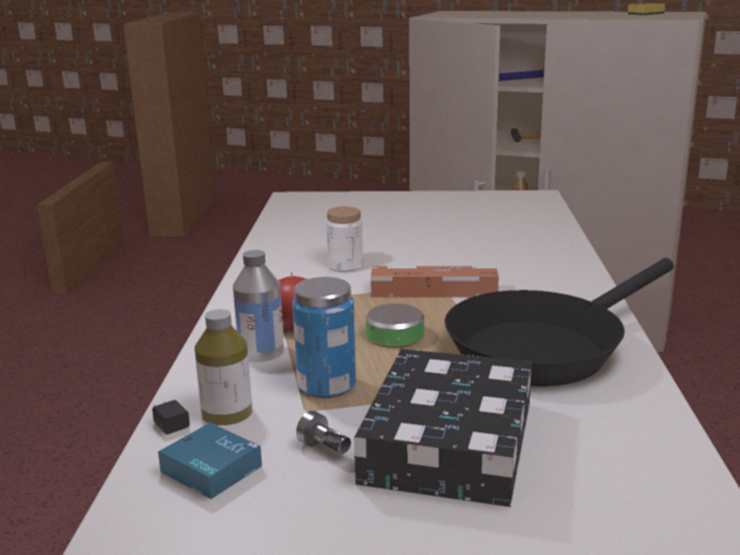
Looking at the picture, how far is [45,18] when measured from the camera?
5.151 meters

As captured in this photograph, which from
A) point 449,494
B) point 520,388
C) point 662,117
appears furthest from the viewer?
point 662,117

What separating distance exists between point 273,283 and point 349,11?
140.71 inches

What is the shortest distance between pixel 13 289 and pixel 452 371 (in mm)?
2729

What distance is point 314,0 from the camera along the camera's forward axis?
14.605 feet

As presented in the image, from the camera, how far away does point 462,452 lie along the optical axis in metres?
0.822

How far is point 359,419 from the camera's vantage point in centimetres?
99.4

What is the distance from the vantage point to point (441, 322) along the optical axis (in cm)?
124.8

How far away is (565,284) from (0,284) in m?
2.643

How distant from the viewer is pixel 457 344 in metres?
1.096

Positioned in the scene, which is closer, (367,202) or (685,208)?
(367,202)

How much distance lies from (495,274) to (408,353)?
356mm

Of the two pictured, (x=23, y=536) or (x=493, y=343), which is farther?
(x=23, y=536)

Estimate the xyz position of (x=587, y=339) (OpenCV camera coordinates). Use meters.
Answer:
(0.306, 0.088, 1.173)

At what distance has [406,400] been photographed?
916 mm

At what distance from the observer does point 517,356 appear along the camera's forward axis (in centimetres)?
112.9

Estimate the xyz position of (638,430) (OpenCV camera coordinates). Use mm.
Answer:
(309, 176, 958)
